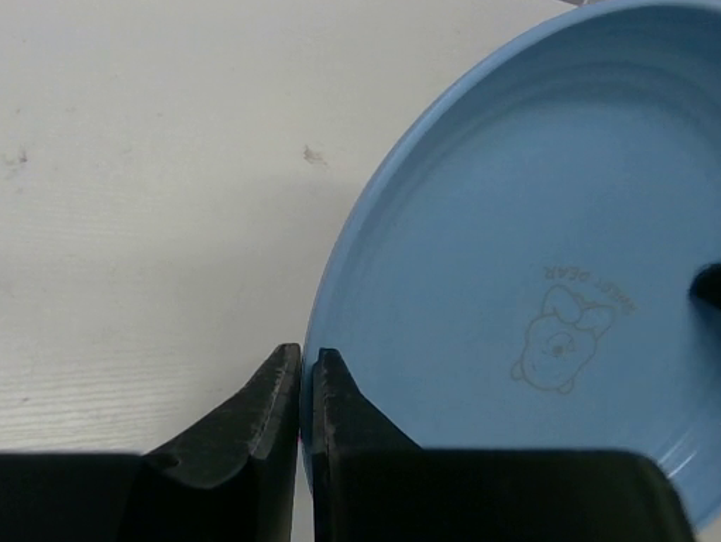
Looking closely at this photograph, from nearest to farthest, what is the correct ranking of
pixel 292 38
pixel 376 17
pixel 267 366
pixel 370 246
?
1. pixel 267 366
2. pixel 370 246
3. pixel 292 38
4. pixel 376 17

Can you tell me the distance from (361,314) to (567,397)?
8.4 centimetres

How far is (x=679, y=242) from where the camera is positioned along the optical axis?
0.192 metres

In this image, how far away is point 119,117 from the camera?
35.6 centimetres

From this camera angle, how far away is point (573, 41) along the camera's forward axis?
0.151 meters

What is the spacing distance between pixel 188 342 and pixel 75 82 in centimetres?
18.8

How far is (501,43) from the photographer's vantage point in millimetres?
577

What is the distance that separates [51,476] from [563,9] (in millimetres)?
745

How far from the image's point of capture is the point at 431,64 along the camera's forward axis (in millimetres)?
515

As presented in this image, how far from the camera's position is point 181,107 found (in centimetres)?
37.9

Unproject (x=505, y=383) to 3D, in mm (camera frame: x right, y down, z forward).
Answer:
(47, 36, 180)

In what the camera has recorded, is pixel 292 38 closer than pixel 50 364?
No

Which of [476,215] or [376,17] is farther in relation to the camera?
[376,17]

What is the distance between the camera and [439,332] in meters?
0.167

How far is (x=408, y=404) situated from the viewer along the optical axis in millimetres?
170

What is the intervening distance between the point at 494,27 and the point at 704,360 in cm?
47.1

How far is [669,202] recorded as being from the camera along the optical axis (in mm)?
187

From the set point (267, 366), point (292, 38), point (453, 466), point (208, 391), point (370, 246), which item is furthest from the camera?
point (292, 38)

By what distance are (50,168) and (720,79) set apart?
331 mm

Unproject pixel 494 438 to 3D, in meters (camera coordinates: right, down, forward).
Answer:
(0.044, 0.056, 0.183)

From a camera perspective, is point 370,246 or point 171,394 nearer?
point 370,246

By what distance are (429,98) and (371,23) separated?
3.37 inches

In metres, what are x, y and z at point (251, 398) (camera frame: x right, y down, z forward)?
(-0.021, 0.024, 0.102)
